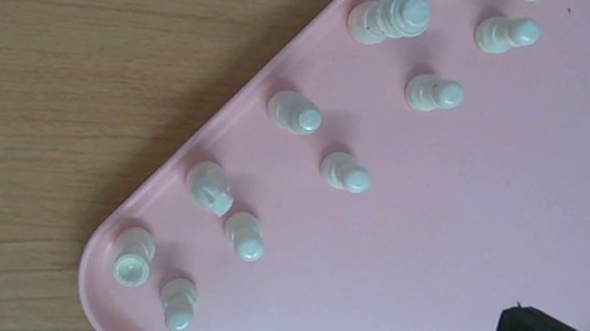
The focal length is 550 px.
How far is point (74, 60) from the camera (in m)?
0.22
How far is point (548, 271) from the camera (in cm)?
26.2
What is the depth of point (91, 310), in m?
0.22
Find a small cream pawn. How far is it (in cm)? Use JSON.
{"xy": [499, 34], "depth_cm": 23.0}
